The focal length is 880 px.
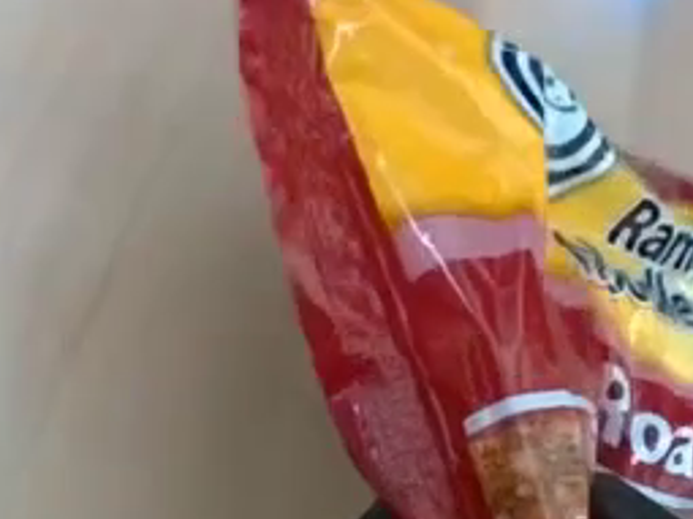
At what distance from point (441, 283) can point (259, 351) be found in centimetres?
5.2

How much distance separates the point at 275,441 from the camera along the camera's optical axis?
0.13 m

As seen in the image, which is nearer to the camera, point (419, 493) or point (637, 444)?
point (419, 493)

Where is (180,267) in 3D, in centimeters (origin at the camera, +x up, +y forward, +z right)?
(-0.2, 13.6, -2.5)

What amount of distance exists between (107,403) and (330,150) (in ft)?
0.17

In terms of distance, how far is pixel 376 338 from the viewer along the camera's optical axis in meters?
0.09

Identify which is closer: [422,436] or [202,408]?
[422,436]

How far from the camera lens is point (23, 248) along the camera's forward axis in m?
0.12

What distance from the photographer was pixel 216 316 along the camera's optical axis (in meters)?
0.14

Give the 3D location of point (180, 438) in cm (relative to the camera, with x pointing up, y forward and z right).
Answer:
(-2.6, 12.5, -2.3)

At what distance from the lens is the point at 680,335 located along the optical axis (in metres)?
0.12

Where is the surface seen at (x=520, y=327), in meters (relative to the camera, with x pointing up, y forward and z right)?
(-0.007, 0.091, 0.018)

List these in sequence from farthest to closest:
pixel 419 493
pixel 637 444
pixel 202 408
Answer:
pixel 202 408 > pixel 637 444 > pixel 419 493

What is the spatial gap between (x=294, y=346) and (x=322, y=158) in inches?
1.97

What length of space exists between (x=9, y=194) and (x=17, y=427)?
3.3 centimetres

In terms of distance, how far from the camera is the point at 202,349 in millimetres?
133

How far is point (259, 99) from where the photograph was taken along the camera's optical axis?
10.2cm

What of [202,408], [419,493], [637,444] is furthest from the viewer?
[202,408]

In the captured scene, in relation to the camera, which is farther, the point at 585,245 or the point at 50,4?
the point at 50,4

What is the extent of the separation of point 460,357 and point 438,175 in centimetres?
2.1

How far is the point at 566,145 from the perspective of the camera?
11.3cm

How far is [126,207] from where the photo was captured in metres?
0.14

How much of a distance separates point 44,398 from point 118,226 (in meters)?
0.03
